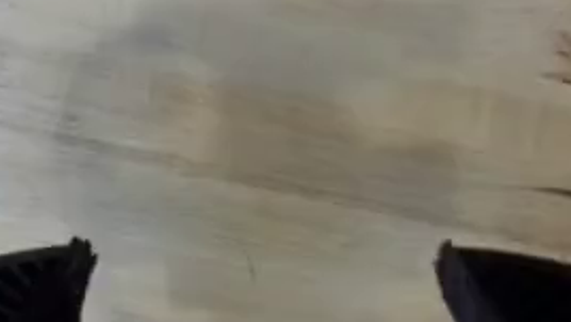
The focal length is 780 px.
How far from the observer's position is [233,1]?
392 millimetres

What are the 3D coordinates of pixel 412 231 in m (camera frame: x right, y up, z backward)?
(0.070, -0.039, -0.434)

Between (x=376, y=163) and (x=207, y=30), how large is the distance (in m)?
0.114

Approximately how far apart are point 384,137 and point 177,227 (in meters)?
0.120

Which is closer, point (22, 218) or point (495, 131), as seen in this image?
point (22, 218)

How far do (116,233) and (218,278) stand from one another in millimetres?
60

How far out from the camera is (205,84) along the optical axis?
1.300ft

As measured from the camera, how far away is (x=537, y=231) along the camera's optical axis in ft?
1.474

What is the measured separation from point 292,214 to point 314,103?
6.0 centimetres

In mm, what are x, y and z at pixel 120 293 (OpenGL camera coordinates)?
(-87, -70, -405)

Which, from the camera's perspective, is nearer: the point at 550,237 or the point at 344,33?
the point at 344,33

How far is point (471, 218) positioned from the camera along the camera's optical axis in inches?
17.31

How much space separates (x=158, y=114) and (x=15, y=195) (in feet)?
0.270

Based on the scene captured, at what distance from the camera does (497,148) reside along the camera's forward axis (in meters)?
0.435

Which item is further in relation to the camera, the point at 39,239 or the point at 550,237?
the point at 550,237

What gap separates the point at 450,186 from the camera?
434mm

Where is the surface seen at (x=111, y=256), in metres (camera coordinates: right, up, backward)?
(-0.090, -0.050, -0.401)

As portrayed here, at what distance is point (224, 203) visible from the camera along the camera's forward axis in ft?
1.342

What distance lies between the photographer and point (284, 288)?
1.391 ft

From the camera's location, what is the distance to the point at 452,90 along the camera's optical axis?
0.424m

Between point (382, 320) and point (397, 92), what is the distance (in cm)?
12.8
